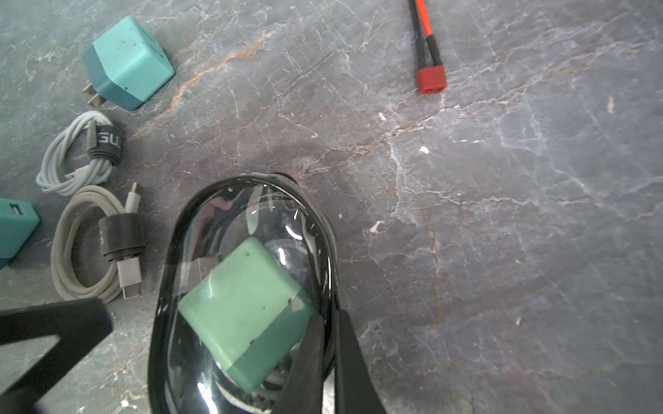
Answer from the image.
Q1. From the wrist camera view, is the mint charger on the gripper's left side?
A1. yep

